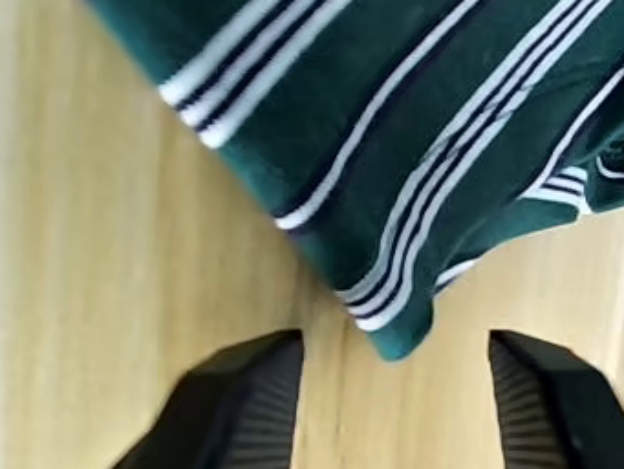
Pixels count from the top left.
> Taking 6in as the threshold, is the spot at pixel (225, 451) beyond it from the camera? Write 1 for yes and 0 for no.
0
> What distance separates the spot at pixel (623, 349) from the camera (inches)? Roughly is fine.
That's 8in.
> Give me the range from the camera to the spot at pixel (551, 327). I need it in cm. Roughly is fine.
17cm.
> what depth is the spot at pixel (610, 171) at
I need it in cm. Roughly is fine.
16cm or so.
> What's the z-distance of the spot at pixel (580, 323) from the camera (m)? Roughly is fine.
Approximately 0.18m.
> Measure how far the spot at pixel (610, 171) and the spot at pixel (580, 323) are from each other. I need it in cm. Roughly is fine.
It's about 5cm.
